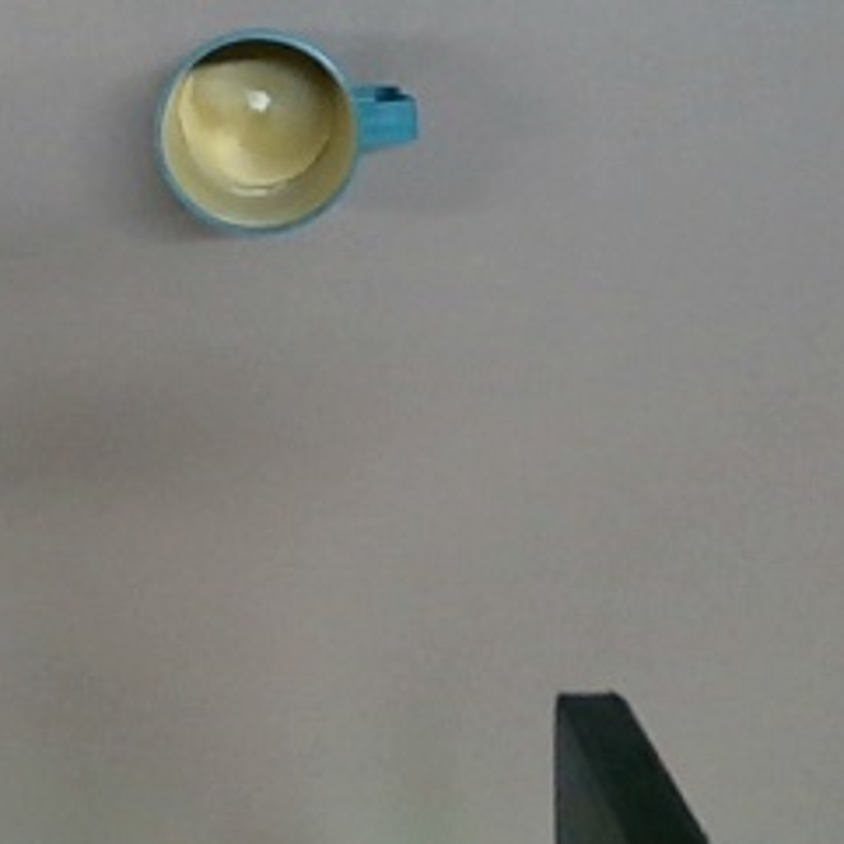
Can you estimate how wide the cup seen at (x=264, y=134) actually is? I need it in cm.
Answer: About 9.2 cm
